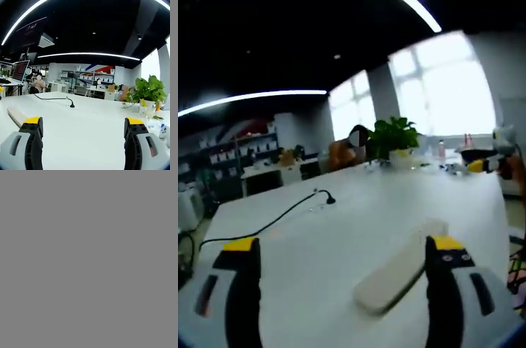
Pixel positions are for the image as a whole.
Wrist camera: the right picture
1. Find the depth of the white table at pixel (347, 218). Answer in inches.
17.8
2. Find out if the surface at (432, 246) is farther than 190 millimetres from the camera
no
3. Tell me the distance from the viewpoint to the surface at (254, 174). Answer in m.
2.437
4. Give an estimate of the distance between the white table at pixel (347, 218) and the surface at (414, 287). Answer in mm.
308
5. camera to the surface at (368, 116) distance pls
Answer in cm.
325.2
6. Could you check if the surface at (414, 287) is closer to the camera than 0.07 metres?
no
